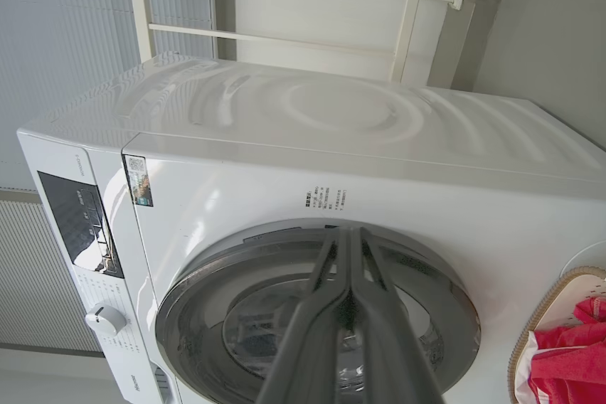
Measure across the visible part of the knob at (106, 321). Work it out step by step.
Real span ~ 5.4 cm
Endpoints: (92, 307), (117, 332)
Apparent span = sqrt((117 - 92)**2 + (332 - 307)**2) = 35 px
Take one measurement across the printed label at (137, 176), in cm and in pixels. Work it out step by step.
Real span ~ 6.2 cm
Endpoints: (133, 155), (143, 205)
Apparent span = sqrt((143 - 133)**2 + (205 - 155)**2) = 51 px
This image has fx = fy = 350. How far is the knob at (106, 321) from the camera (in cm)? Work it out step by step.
Depth = focal length * real span / apparent span = 350 * 5.4 / 35 = 54.0 cm
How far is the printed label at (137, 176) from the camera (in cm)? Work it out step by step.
Depth = focal length * real span / apparent span = 350 * 6.2 / 51 = 42.5 cm
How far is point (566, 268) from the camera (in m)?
0.483
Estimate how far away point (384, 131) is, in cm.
53.4
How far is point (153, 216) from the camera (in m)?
0.427
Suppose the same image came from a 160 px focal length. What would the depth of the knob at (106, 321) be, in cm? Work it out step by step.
Depth = focal length * real span / apparent span = 160 * 5.4 / 35 = 24.7 cm
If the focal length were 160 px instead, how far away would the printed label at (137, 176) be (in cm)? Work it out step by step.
Depth = focal length * real span / apparent span = 160 * 6.2 / 51 = 19.5 cm
